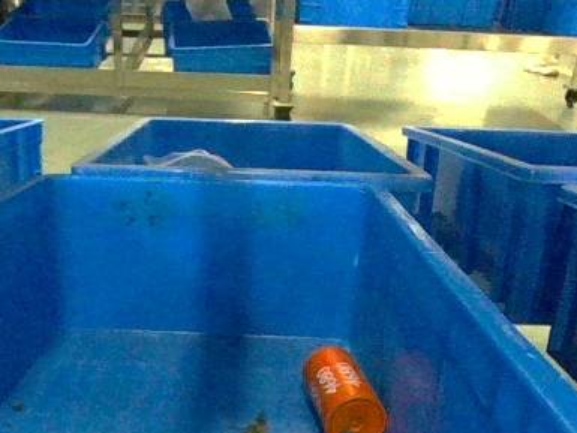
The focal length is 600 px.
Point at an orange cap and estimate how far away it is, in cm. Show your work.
Location: (343, 394)
Opposite edges: (313, 409), (370, 386)
Apparent size = √((370 - 313)² + (409 - 386)²) = 61 px
Physical size ≈ 4.6 cm
Distance from the camera = focal length · physical size / apparent size = 600 · 4.6 / 61 = 45.2 cm
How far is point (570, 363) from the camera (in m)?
0.58
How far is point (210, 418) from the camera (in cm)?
48.2
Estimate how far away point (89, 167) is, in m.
0.57
